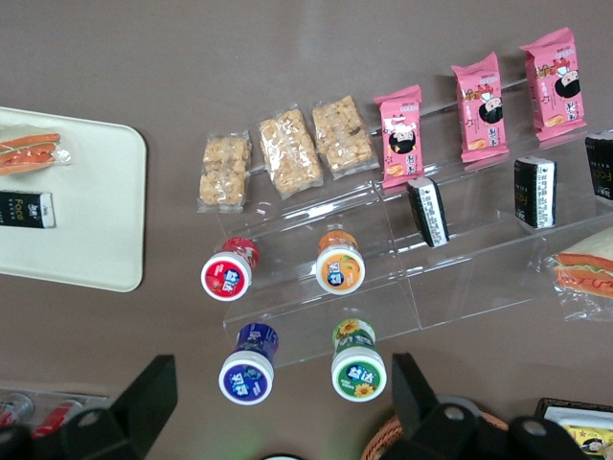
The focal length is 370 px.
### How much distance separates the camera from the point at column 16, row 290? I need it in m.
0.618 meters

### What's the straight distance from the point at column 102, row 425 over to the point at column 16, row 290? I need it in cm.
68.9 centimeters

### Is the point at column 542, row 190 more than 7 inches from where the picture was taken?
yes

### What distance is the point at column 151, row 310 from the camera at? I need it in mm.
617 millimeters

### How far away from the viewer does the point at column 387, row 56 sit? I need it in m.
0.505 meters

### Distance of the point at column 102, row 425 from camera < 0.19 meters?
yes

